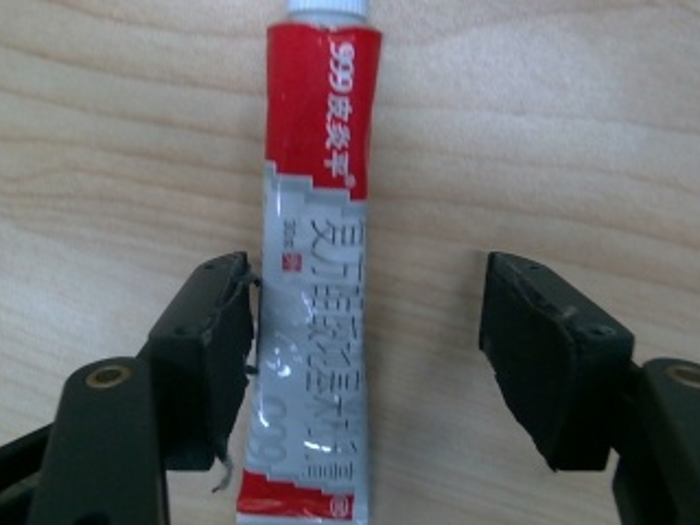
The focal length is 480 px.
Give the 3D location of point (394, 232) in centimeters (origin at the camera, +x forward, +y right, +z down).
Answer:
(10.7, 1.0, -0.7)

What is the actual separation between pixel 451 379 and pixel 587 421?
0.156 feet

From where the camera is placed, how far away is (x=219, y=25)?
9.6 cm

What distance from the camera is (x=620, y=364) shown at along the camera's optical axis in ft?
0.220

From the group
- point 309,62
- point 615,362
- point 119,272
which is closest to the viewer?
point 615,362

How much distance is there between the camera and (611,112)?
102 mm

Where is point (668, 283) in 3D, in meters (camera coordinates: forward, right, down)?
(0.111, 0.073, 0.005)

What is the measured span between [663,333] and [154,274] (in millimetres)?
120

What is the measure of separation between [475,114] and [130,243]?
0.268 feet

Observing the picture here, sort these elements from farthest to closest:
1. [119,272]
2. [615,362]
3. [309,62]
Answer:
[119,272], [309,62], [615,362]

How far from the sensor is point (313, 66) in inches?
3.43

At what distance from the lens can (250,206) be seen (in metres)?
0.105

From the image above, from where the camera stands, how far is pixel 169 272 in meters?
0.109

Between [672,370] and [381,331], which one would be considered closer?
[672,370]

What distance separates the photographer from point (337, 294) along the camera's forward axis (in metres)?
0.098

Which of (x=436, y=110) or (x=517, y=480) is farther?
(x=517, y=480)

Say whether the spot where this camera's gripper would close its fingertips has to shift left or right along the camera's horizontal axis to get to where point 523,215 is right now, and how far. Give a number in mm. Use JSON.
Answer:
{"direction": "right", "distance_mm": 35}

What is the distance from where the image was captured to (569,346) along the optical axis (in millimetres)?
67

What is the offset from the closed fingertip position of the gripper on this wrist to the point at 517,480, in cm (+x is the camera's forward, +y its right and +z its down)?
(1.1, 3.9, 5.0)

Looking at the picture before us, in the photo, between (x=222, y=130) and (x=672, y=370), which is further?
(x=222, y=130)

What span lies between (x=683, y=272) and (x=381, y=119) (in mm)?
77

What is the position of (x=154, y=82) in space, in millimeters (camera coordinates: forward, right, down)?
(98, -41, -38)

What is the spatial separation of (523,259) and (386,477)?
0.220 feet

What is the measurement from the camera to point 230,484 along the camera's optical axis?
0.402 ft

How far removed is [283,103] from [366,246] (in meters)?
0.036

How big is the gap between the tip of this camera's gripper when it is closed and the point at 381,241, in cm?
1.3

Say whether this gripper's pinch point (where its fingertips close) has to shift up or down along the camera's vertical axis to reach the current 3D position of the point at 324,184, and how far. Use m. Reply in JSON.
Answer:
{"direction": "up", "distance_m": 0.021}
